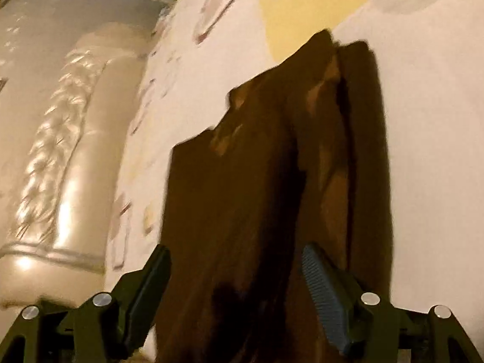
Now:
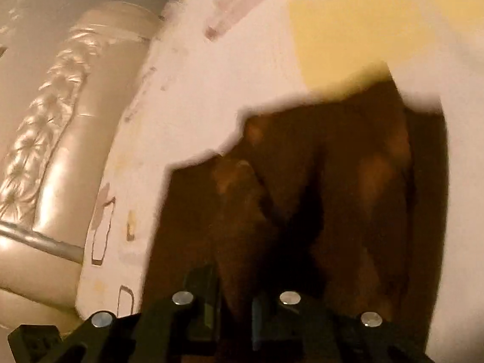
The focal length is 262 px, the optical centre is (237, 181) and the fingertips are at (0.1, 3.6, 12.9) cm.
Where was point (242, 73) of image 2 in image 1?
[228, 65]
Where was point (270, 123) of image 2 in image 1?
[247, 90]
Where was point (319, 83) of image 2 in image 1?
[284, 56]
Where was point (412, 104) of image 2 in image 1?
[343, 44]
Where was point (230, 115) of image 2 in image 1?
[221, 102]
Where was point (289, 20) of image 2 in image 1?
[261, 11]
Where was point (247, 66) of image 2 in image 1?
[231, 58]
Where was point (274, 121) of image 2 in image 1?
[250, 88]
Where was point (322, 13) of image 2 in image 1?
[284, 0]
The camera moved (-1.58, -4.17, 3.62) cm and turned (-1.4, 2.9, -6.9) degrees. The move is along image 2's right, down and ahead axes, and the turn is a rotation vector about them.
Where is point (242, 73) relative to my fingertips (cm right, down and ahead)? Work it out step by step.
In image 1: (228, 65)
Lens distortion: too large to triangulate
Depth by eye ≈ 29.0 cm
Right of the camera ≈ 0.7 cm
Down from the camera ≈ -12.6 cm
Offset = (right, down, depth) - fingertips = (0.7, -12.6, 29.0) - (0.1, 3.6, 12.9) = (0.6, -16.2, 16.1) cm
Between the fingers? no
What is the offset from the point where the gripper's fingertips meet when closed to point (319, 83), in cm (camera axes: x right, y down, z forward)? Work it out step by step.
In image 1: (284, 56)
Lens distortion: large, but it has little effect on this depth
Corrected for the turn = (284, 56) rotated by (1.4, -2.9, 6.9) degrees = (286, 55)
Shift in x = 286 - 319 = -33 px
Pixels from centre = 286 - 237 = 49 px
Depth = (focal length · move right - pixels from centre · move ahead) / shift = (262 · (-1.58) - 49 · 3.62) / (-33) = (-413.96 - 177.38) / (-33) = -591.34 / (-33) = 17.9 cm
Right of the camera ≈ 6.1 cm
Down from the camera ≈ -7.3 cm
Offset = (right, down, depth) - fingertips = (6.1, -7.3, 17.9) - (0.1, 3.6, 12.9) = (6.0, -10.9, 5.0) cm
Between the fingers? no
